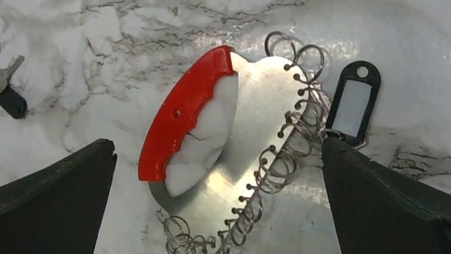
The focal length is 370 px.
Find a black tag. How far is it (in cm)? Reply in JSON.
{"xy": [360, 81], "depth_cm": 20.2}
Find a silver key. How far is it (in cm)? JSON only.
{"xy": [3, 75], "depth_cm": 36.3}
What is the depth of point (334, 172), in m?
0.13
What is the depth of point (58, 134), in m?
0.33
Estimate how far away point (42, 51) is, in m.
0.34
